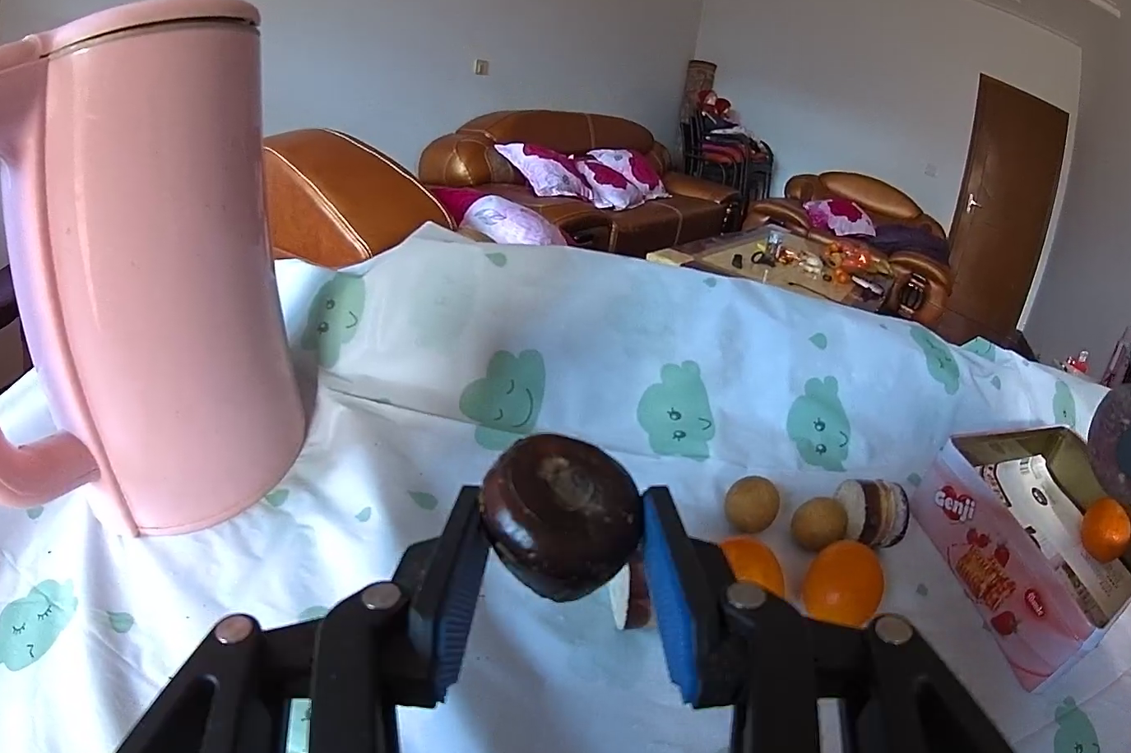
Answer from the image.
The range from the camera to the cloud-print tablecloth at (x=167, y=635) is 12.5 cm.
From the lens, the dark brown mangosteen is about 10.3 cm away.
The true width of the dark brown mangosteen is 3.6 cm.
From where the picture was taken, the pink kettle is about 12.8 cm away.
